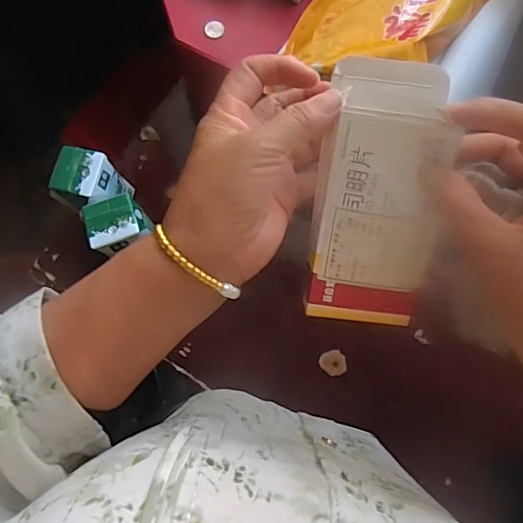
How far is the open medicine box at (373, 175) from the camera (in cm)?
28.3
